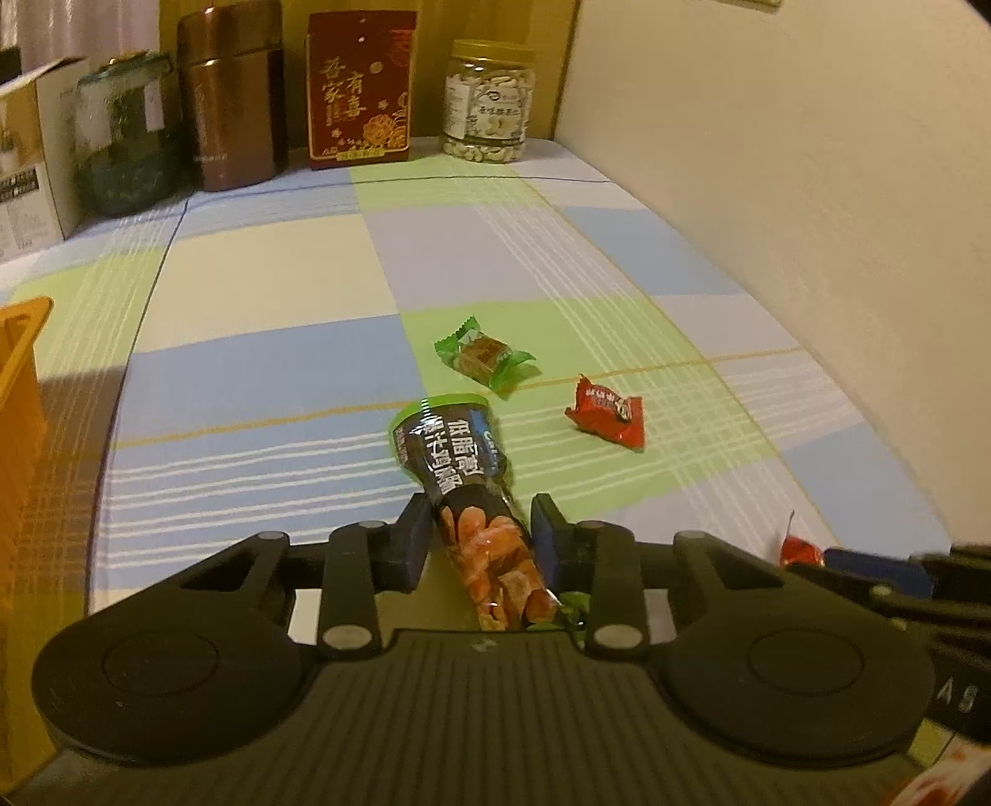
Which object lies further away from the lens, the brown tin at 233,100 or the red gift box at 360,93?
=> The red gift box
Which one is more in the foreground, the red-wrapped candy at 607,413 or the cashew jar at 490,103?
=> The red-wrapped candy
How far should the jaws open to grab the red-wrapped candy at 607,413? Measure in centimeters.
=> 2.2 centimeters
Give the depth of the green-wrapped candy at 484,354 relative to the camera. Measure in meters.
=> 0.229 meters
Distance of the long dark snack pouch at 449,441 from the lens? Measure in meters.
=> 0.172 meters
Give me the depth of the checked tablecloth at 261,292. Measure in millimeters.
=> 268 millimeters
